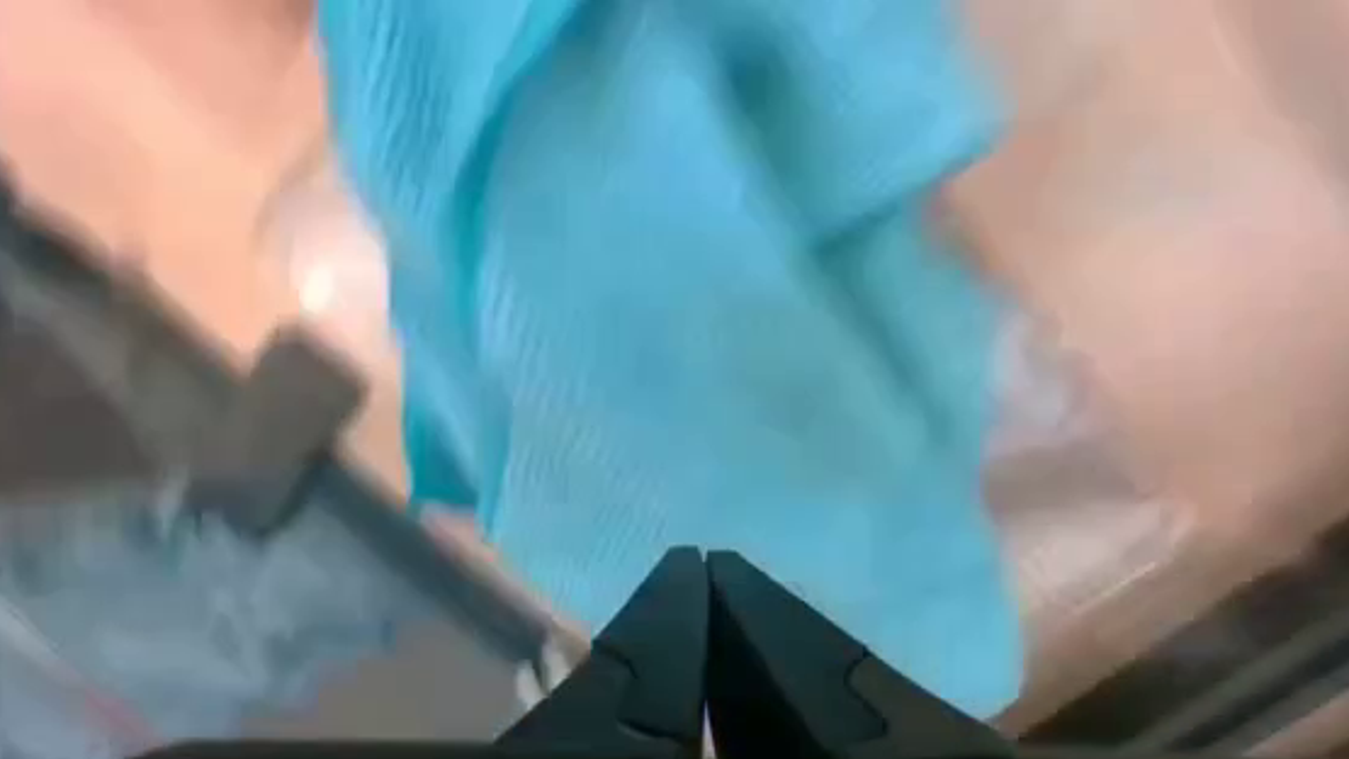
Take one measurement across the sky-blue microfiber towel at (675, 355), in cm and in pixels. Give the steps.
Actual span: about 12.9 cm
Opposite edges: (408, 369), (993, 339)
Span in pixels = sqrt((993 - 408)^2 + (369 - 339)^2) = 586 px
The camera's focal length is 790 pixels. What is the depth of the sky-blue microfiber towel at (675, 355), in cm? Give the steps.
Depth = focal length * actual span / span in pixels = 790 * 12.9 / 586 = 17.4 cm
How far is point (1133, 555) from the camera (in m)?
0.191
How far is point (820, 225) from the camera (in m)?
0.158
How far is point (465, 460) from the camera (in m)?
0.179
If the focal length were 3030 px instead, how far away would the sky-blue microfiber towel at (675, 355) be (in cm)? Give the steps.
Depth = focal length * actual span / span in pixels = 3030 * 12.9 / 586 = 66.7 cm
